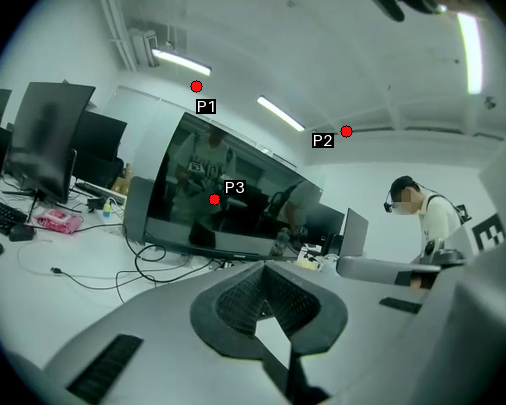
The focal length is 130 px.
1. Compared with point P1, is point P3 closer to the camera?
Yes
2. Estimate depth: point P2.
Around 2806mm
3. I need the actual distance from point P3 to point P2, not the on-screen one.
Around 4073mm
